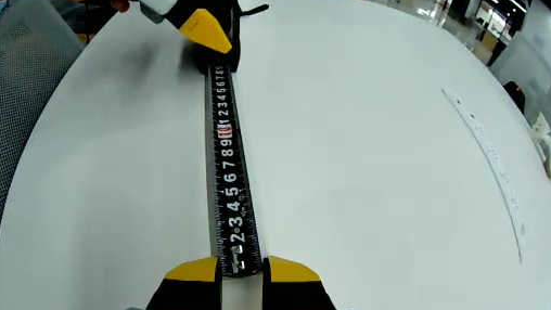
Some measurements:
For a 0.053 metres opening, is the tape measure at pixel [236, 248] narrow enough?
Yes.

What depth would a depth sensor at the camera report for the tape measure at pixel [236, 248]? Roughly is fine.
It's 0.11 metres away.

